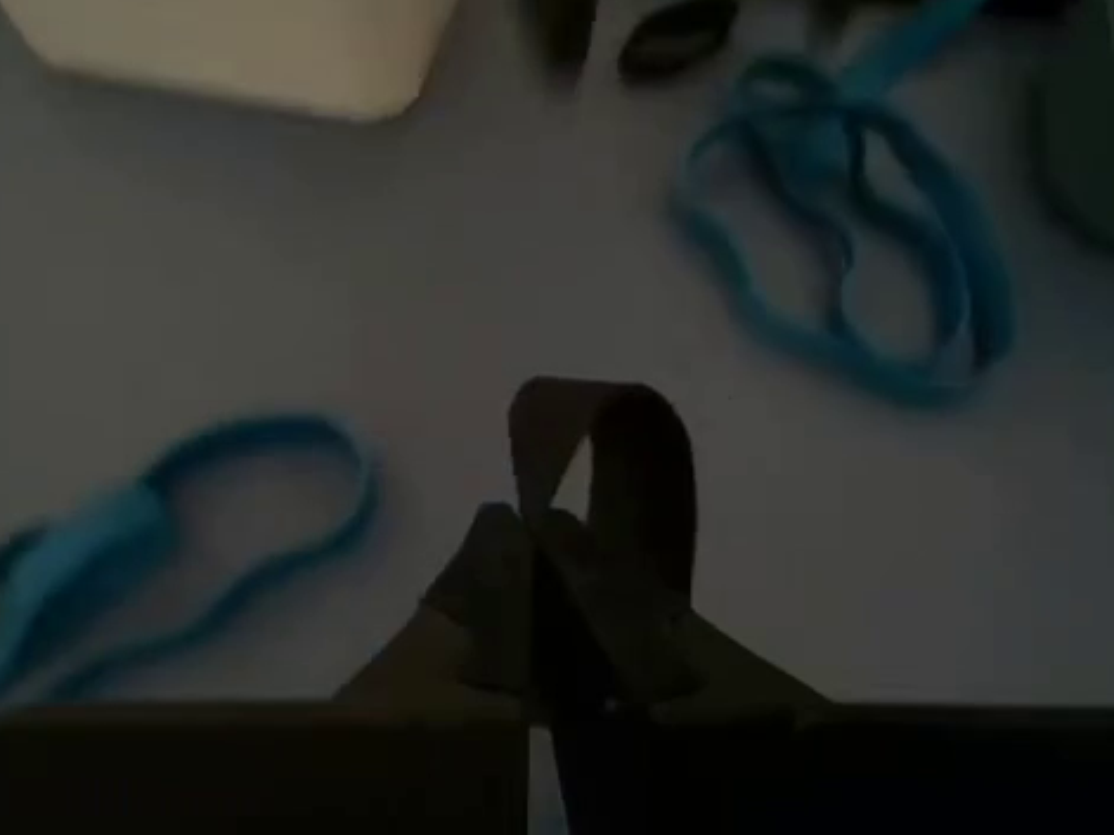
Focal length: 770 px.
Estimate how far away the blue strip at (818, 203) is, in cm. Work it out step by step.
True size ~ 10.3 cm
Edge pixels: (677, 213), (972, 193)
Size in pixels = sqrt((972 - 677)**2 + (213 - 193)**2) = 296 px
Distance = focal length * true size / size in pixels = 770 * 10.3 / 296 = 26.8 cm
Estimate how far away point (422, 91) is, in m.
0.329
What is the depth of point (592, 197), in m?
0.300
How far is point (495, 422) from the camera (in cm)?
25.2
